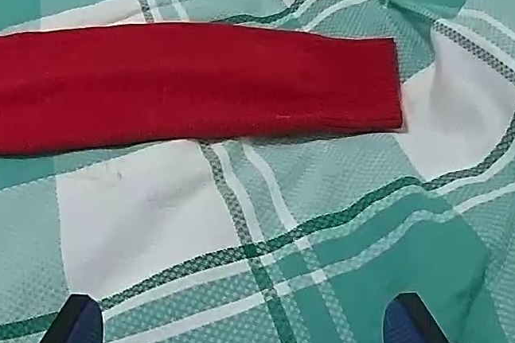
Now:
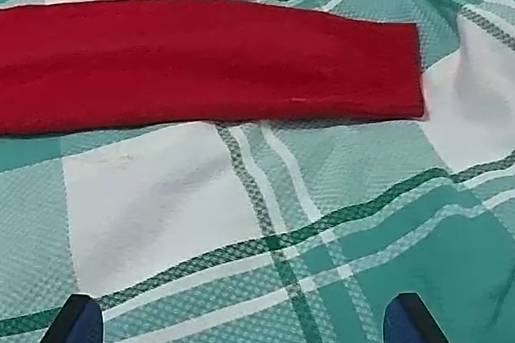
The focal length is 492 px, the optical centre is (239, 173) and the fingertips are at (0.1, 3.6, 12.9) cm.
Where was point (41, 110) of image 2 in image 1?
[37, 131]
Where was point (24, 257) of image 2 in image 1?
[20, 268]
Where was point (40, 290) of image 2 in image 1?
[34, 297]
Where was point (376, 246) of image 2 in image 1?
[349, 252]
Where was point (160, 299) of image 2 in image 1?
[144, 304]
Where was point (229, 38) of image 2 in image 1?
[214, 60]
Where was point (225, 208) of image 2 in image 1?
[207, 219]
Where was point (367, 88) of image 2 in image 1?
[346, 103]
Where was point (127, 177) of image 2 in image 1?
[117, 193]
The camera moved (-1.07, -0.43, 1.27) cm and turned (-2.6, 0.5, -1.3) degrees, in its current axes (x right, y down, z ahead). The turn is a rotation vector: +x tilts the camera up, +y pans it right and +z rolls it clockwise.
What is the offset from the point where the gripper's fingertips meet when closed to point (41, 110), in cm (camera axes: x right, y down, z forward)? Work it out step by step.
In image 1: (37, 131)
Lens distortion: too large to triangulate
Estimated depth ≈ 23.5 cm
Right of the camera ≈ -10.1 cm
Down from the camera ≈ -3.2 cm
Offset = (right, down, depth) − fingertips = (-10.1, -3.2, 23.5) − (0.1, 3.6, 12.9) = (-10.2, -6.8, 10.6) cm
Between the fingers? no
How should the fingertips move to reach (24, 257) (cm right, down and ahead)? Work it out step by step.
In image 1: (20, 268)
Lens distortion: too large to triangulate
Estimated depth ≈ 18.4 cm
Right of the camera ≈ -8.7 cm
Down from the camera ≈ 3.4 cm
Offset = (right, down, depth) − fingertips = (-8.7, 3.4, 18.4) − (0.1, 3.6, 12.9) = (-8.8, -0.2, 5.5) cm
Between the fingers? no
